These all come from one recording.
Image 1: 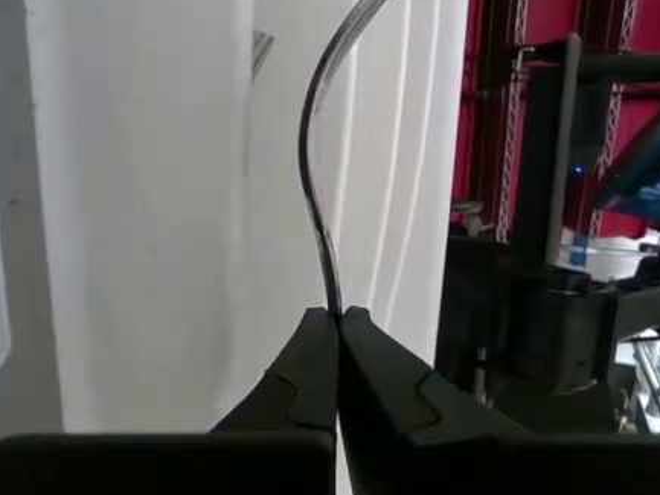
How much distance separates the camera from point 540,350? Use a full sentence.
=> The distance between the camera and point 540,350 comes out to 357mm.
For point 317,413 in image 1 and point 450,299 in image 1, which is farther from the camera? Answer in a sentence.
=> Looking at point 317,413 in image 1 and point 450,299 in image 1, the one further back is point 450,299 in image 1.
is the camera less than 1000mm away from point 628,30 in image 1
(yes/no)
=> no
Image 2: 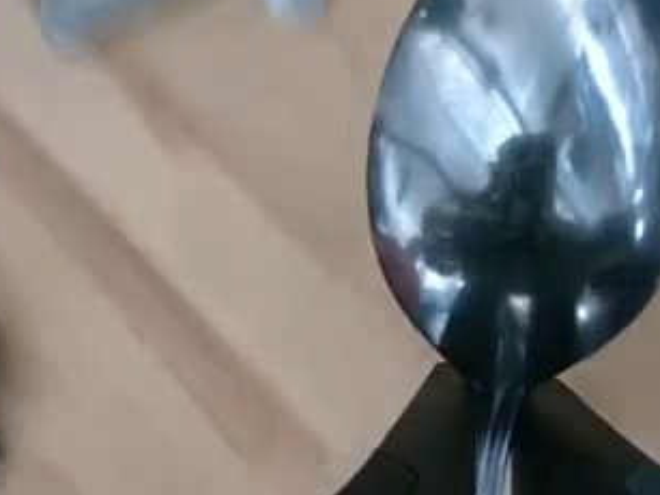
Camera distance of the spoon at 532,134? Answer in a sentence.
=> From the viewpoint of this photo, the spoon at 532,134 is 75mm away.
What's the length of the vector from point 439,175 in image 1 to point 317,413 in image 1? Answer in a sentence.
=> A string stretched from point 439,175 in image 1 to point 317,413 in image 1 would measure 233mm.
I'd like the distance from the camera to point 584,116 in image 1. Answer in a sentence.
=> Looking through the camera, point 584,116 in image 1 is about 855mm away.
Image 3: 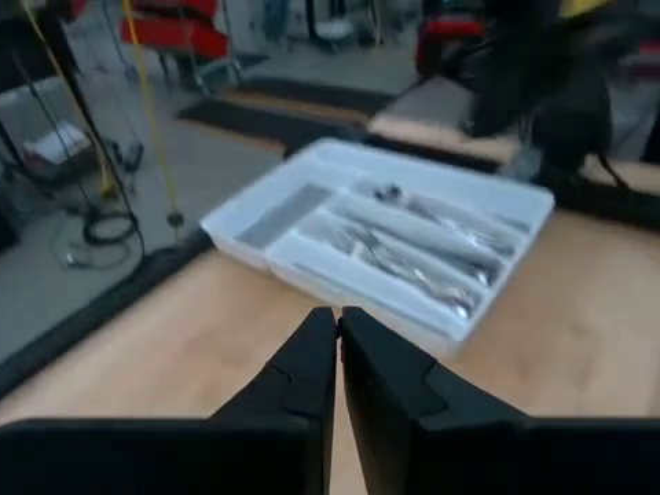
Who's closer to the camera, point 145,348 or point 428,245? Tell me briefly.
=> Depth-wise, of point 145,348 and point 428,245, the nearer is point 145,348.
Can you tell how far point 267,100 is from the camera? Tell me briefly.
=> The picture puts point 267,100 at a depth of 3514mm.
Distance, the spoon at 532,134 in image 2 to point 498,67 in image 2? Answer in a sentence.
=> Measured point to point, the spoon at 532,134 in image 2 and point 498,67 in image 2 are 8mm apart.
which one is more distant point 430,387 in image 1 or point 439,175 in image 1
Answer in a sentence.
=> Between point 430,387 in image 1 and point 439,175 in image 1, the object deeper in the scene is point 439,175 in image 1.
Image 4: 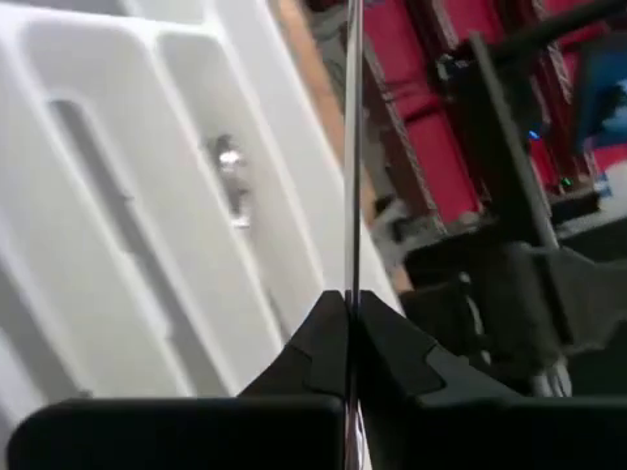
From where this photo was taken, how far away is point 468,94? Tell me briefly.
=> The z-distance from the camera to point 468,94 is 794mm.
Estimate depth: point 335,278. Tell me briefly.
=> The picture puts point 335,278 at a depth of 275mm.
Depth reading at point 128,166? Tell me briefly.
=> The picture puts point 128,166 at a depth of 183mm.
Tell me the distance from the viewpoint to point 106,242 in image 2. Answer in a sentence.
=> Relative to the camera, point 106,242 in image 2 sits at a depth of 265mm.
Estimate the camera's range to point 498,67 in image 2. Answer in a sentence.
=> The picture puts point 498,67 in image 2 at a depth of 77mm.
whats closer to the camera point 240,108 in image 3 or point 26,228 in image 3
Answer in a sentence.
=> For point 240,108 in image 3 versus point 26,228 in image 3, closer to the camera is point 26,228 in image 3.
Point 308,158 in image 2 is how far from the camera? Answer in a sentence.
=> Along the camera's viewing axis, point 308,158 in image 2 is 230mm out.
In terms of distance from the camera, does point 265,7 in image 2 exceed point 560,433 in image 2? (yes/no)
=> yes
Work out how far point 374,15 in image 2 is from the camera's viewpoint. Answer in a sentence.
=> As far as I can tell, point 374,15 in image 2 is 217mm from the camera.
